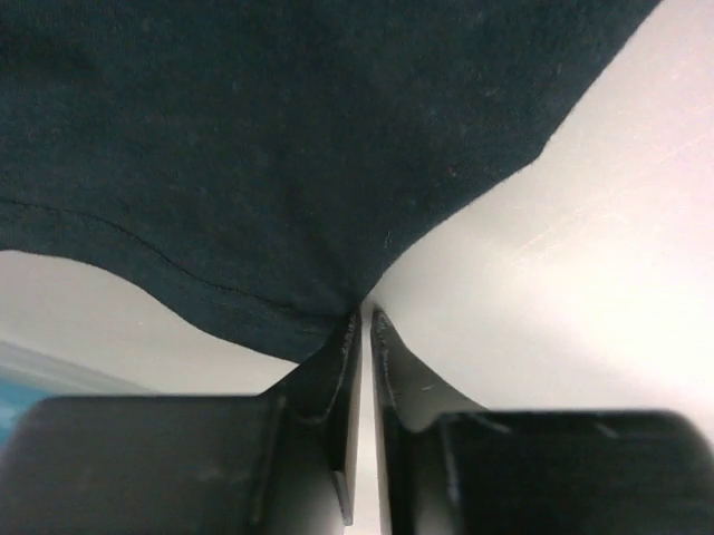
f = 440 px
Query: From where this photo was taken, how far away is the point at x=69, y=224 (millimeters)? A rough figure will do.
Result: That's 127 millimeters.
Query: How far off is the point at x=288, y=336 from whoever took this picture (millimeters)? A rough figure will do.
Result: About 153 millimeters from the camera.
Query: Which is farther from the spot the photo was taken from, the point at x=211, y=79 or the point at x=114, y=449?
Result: It would be the point at x=211, y=79.
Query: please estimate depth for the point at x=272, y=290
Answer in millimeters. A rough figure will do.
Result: Looks like 140 millimeters.
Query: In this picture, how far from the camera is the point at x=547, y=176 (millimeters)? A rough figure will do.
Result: Roughly 101 millimeters from the viewpoint.
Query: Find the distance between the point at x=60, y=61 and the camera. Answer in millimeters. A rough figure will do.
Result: Close to 94 millimeters.
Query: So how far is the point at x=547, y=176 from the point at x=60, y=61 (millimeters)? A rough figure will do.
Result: Roughly 112 millimeters in a straight line.
